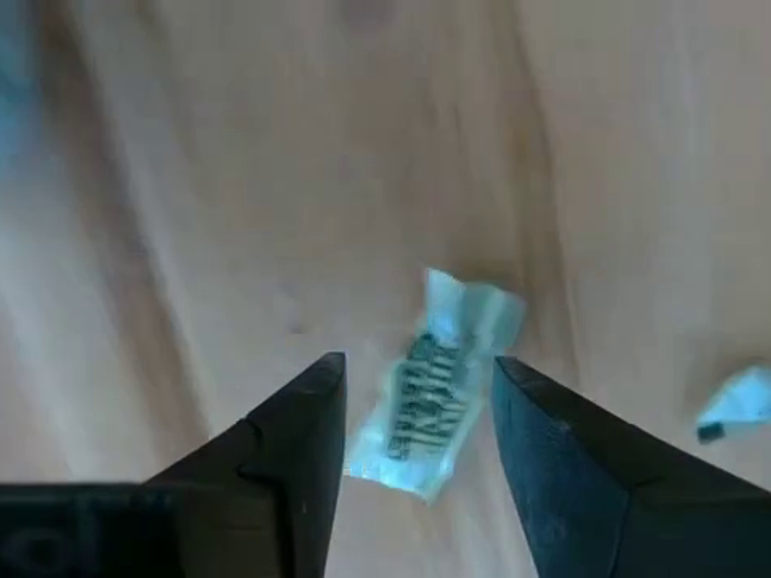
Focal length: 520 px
Prompt: Is the closest approach of the TCP's axis to the green-and-white paper sweetener packet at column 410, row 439 within 1.2 centimetres? Return a boolean.
Response: false

Prompt: What's the z-distance of the green-and-white paper sweetener packet from the camera in centimetres? Use a full sentence.
Response: The distance from the camera to the green-and-white paper sweetener packet is 13.4 centimetres.

